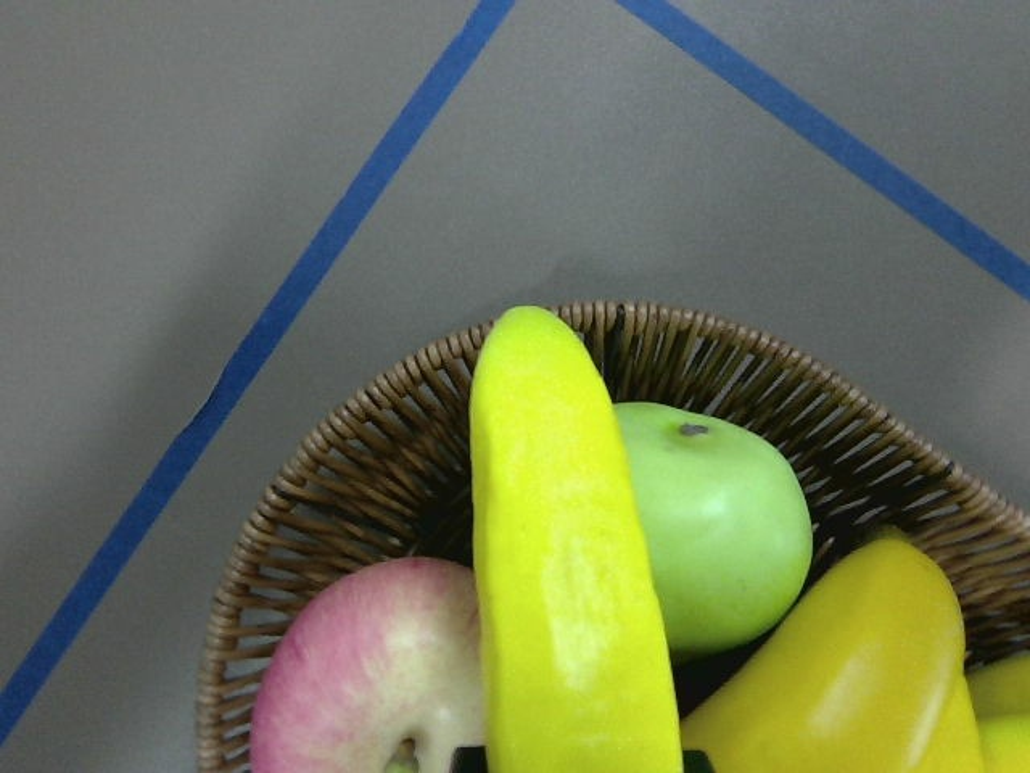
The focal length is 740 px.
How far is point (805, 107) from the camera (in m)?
0.25
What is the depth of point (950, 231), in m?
0.25
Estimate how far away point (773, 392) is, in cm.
21.4
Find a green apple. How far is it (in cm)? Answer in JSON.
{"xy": [720, 498], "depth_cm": 17.8}
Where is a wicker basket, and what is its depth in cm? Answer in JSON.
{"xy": [374, 487], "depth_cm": 22.3}
